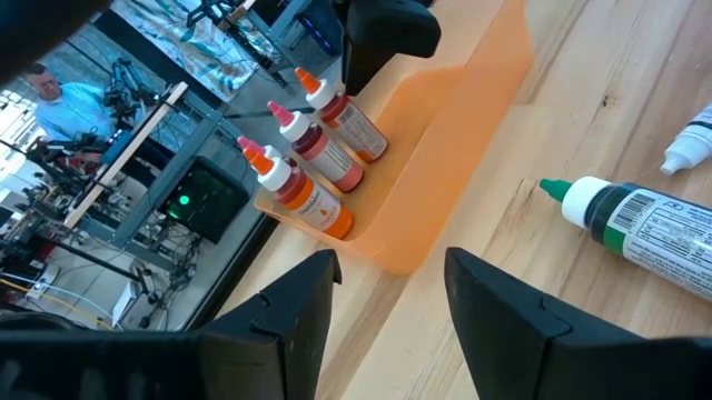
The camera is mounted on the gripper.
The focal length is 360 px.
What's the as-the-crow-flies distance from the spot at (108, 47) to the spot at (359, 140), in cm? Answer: 420.3cm
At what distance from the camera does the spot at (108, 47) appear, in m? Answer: 3.464m
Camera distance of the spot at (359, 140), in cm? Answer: 36.1cm
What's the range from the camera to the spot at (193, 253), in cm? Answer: 280.9cm
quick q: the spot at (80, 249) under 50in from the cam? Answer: no
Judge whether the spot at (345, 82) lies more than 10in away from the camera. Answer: yes
